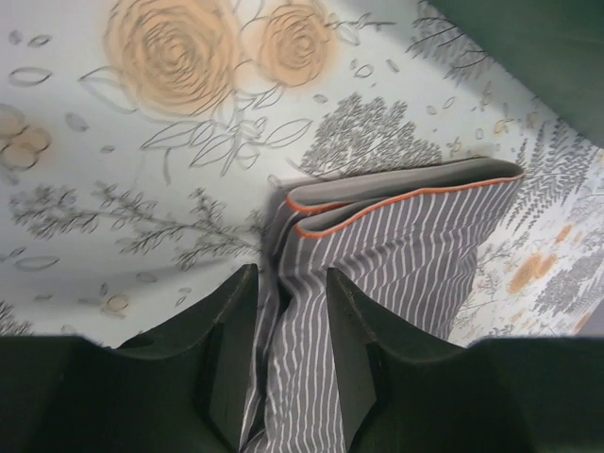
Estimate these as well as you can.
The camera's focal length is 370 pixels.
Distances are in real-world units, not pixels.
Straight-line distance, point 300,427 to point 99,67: 23.6 centimeters.
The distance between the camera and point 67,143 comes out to 10.7 centimeters.
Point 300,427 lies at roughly 24.6 centimeters from the camera.
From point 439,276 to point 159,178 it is 18.2 centimeters.
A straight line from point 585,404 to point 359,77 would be 14.0 centimeters long.
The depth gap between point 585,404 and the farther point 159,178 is 9.6 centimeters.
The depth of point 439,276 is 23.4 centimeters.
